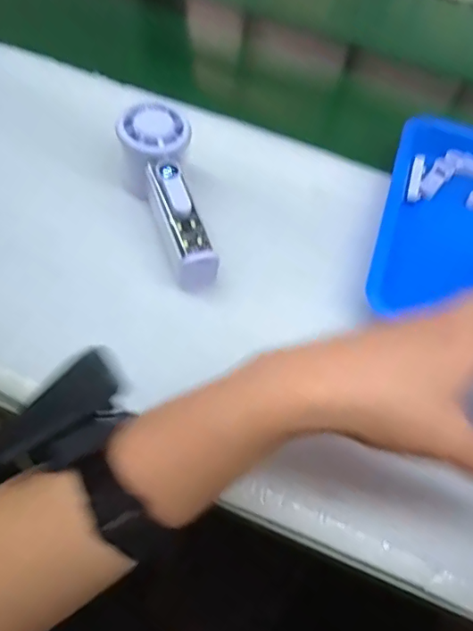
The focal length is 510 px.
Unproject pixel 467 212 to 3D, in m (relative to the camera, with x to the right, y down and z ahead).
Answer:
(0.212, -0.093, 0.479)

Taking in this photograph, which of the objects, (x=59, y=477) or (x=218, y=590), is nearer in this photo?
(x=59, y=477)

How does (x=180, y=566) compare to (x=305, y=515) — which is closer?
(x=305, y=515)

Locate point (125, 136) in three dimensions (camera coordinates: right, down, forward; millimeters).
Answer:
(-86, -137, 407)

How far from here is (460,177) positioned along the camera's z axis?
1.664 ft

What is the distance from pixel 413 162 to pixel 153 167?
0.794 ft

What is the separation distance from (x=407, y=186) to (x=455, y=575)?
32.4cm

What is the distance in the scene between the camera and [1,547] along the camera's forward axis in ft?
0.769

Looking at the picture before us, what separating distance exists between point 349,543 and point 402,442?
0.338ft

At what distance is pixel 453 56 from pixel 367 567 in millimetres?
782

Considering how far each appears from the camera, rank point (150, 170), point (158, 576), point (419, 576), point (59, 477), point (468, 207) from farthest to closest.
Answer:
point (158, 576) > point (468, 207) > point (150, 170) > point (419, 576) > point (59, 477)

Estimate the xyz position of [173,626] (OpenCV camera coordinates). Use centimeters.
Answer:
(-9.4, 46.3, 73.4)

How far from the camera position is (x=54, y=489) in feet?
0.802

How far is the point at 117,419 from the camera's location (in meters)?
0.254

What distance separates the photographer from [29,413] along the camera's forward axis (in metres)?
0.249

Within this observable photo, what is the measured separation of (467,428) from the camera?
24.8 cm

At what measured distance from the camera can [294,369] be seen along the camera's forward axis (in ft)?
0.824

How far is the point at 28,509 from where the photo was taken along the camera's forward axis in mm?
240

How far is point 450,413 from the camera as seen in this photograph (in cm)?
24.6

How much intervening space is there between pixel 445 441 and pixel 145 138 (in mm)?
310

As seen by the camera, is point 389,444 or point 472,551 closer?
point 389,444

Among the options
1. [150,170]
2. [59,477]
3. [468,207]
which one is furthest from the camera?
[468,207]

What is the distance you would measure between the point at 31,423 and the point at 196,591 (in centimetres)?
63.2
